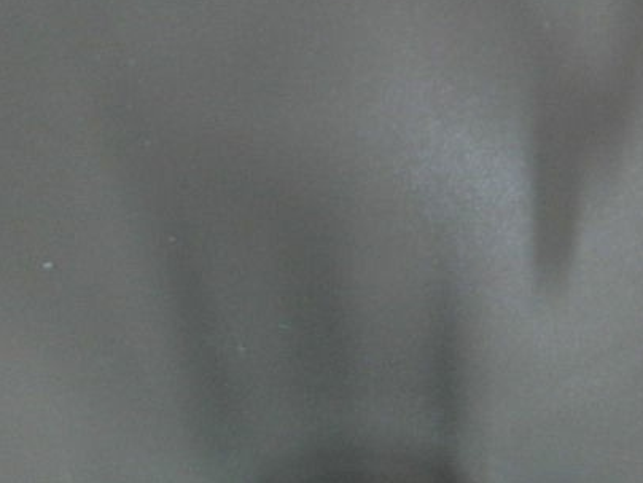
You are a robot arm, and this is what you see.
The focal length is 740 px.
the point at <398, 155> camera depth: 17 cm
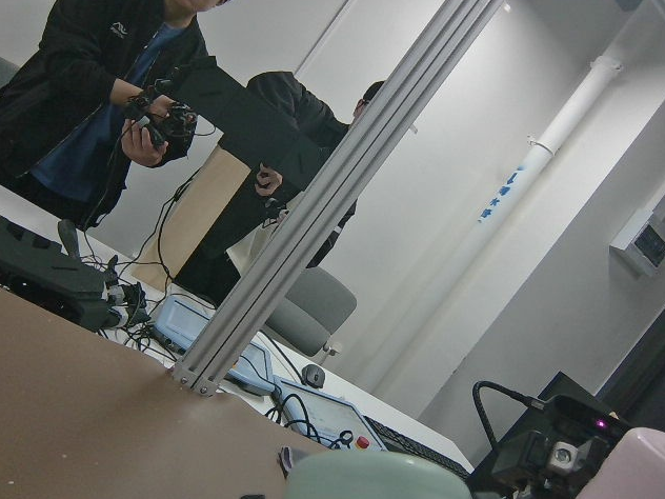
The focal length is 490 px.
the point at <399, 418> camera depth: 161 cm
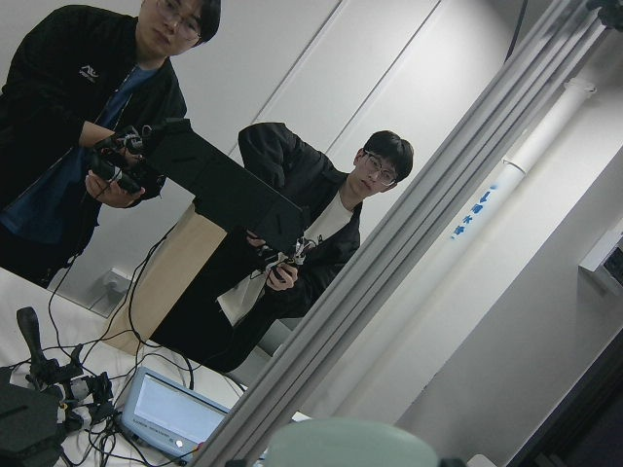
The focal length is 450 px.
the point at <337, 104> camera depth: 238 cm
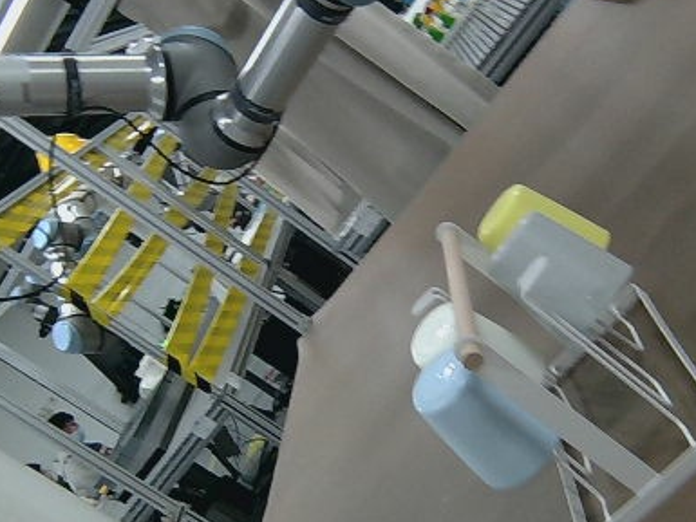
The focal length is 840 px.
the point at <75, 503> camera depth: 74 cm
